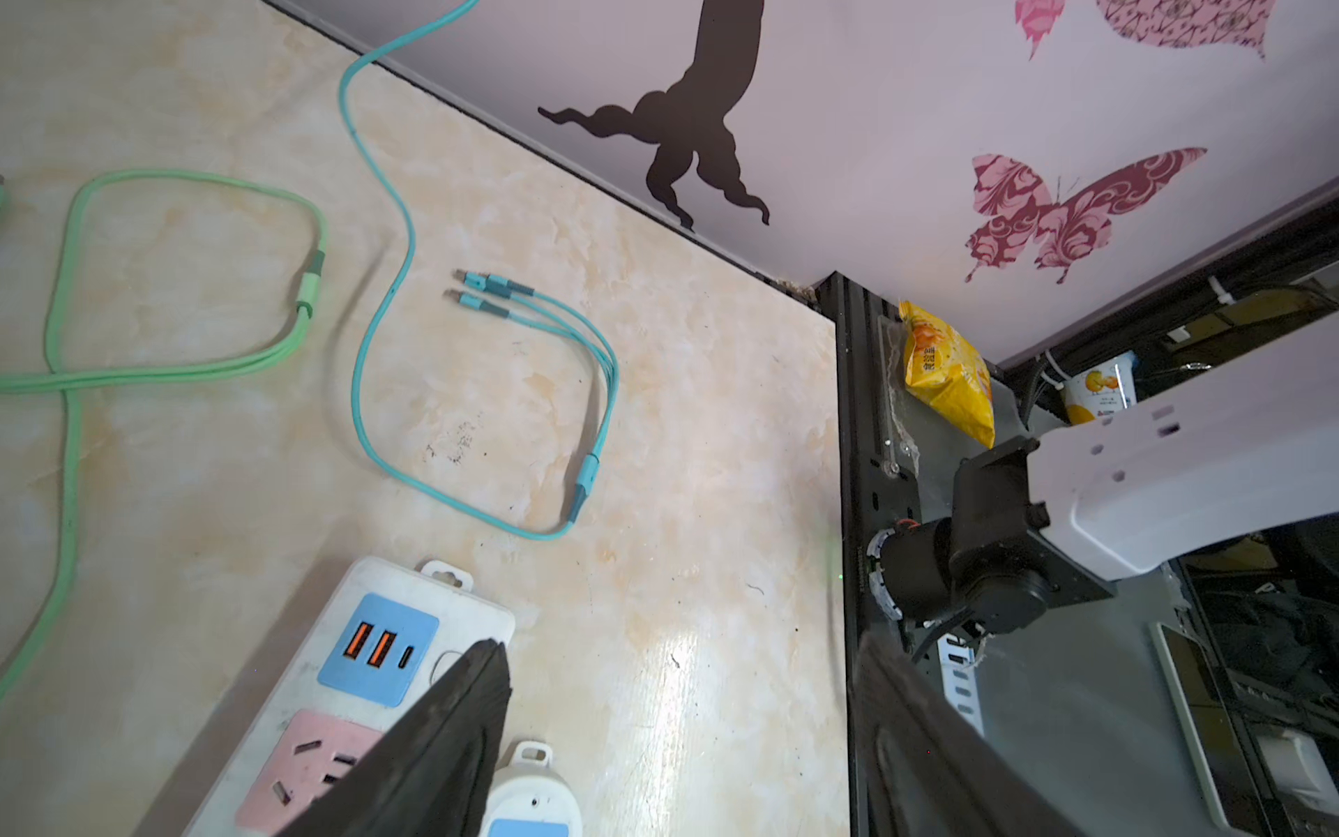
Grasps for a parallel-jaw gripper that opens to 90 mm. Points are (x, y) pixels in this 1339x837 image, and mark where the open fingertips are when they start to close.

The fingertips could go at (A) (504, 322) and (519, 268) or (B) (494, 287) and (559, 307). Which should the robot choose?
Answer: A

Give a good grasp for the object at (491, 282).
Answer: [[496, 323], [508, 260]]

